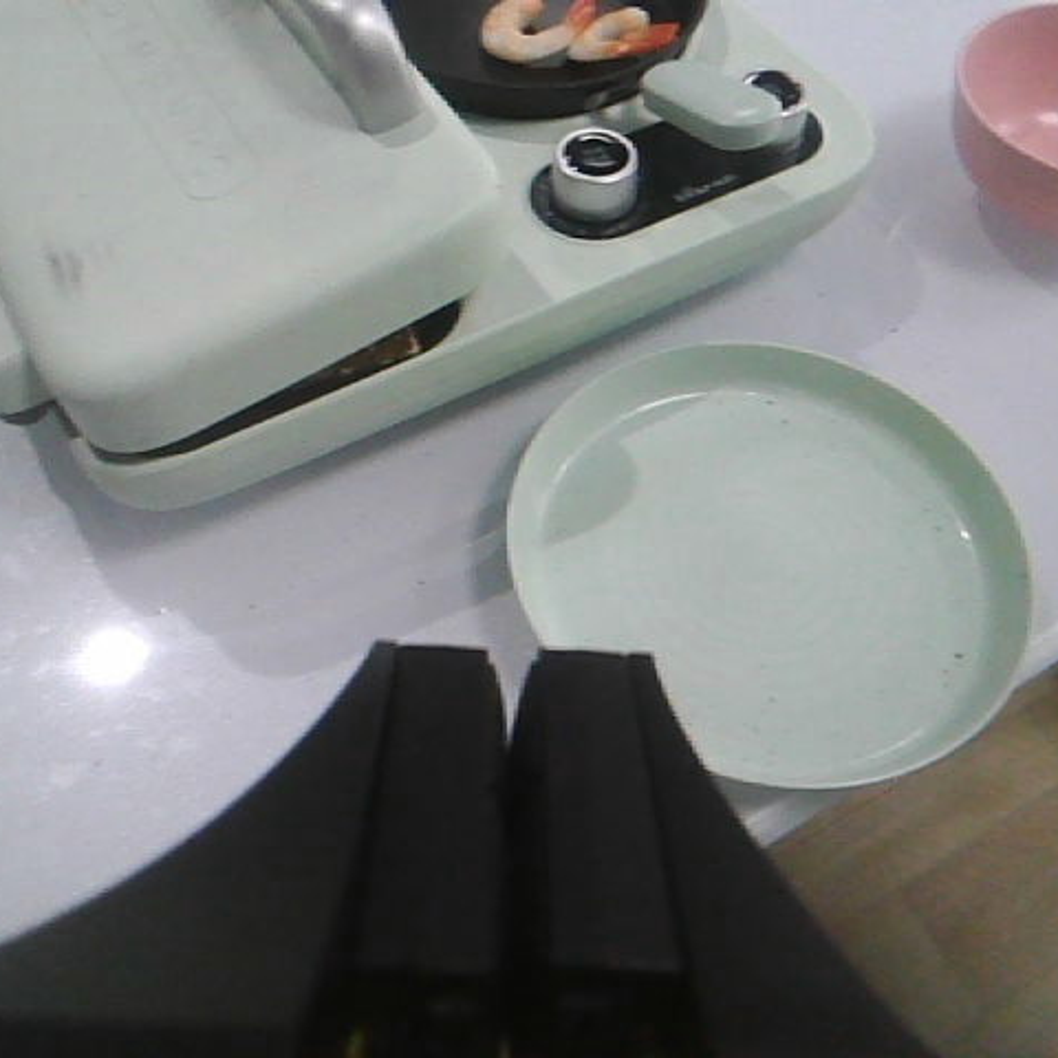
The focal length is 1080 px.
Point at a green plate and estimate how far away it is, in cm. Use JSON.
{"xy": [750, 516], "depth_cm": 41.3}
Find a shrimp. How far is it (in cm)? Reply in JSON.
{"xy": [510, 38], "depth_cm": 48.6}
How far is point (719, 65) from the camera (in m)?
0.485
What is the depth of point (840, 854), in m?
1.131
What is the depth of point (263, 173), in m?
0.365
